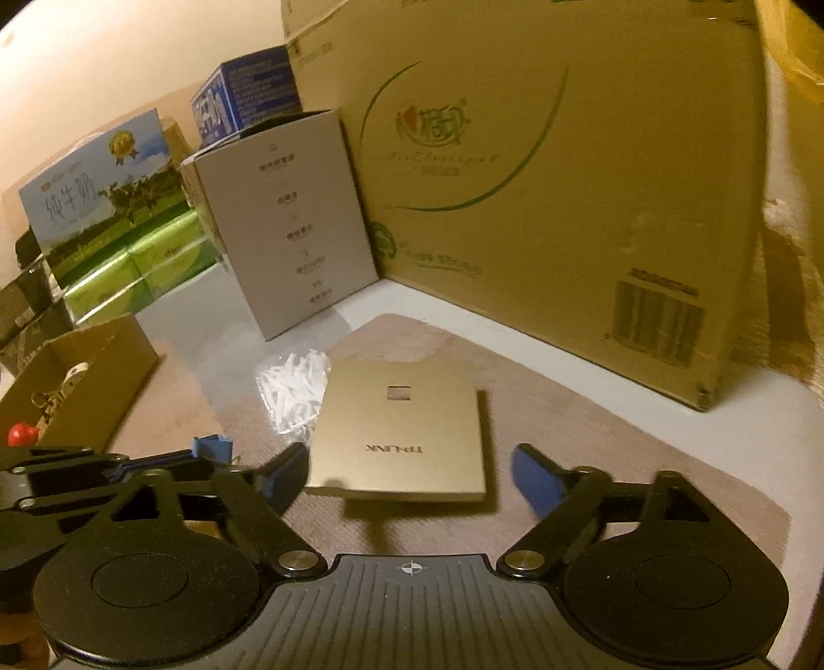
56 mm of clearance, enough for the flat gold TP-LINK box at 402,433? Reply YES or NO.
NO

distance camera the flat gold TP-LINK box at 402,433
Roughly 7.7 in from the viewpoint.

